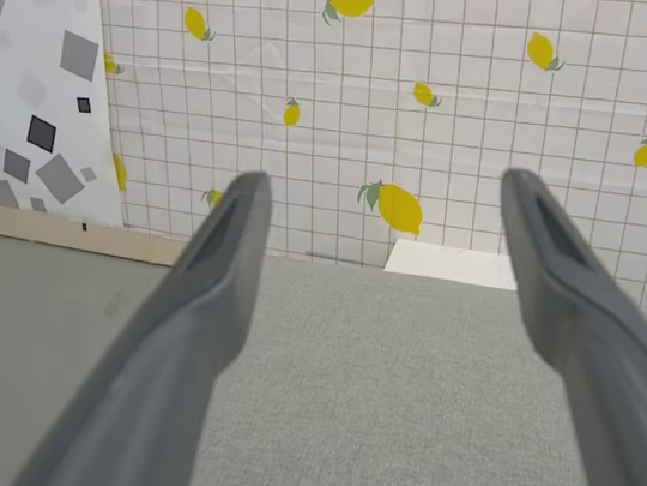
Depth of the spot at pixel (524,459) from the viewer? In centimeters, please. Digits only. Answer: 36.0
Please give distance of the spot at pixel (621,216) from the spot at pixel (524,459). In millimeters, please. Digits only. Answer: 722
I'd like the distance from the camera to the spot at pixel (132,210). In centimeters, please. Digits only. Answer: 124.0
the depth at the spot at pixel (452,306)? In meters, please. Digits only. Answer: 0.510
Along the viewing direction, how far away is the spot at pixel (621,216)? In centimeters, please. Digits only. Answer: 95.4
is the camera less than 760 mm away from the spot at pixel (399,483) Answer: Yep
